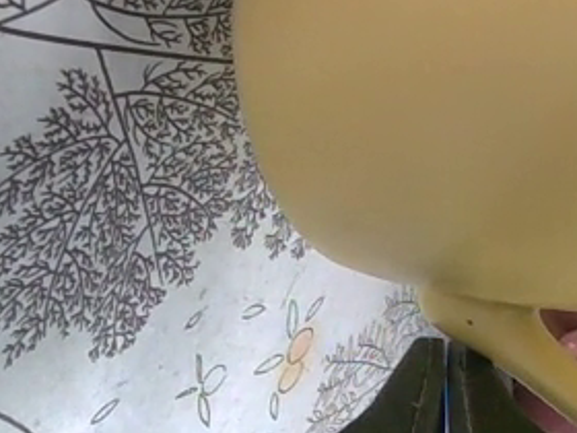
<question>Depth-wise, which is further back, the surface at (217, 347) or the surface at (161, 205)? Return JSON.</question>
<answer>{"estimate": "surface at (217, 347)"}</answer>
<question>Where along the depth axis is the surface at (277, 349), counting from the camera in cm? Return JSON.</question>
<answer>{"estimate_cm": 19.2}</answer>
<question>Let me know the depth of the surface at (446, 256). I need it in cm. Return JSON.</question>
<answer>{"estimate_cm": 11.3}</answer>
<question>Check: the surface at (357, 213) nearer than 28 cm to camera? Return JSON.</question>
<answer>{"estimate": true}</answer>
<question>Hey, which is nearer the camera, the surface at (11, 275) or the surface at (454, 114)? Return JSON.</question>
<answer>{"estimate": "surface at (454, 114)"}</answer>
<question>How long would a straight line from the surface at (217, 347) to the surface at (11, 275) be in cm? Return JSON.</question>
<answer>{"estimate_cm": 5.7}</answer>
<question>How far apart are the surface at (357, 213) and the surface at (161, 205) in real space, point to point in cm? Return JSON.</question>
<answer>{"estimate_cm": 3.7}</answer>
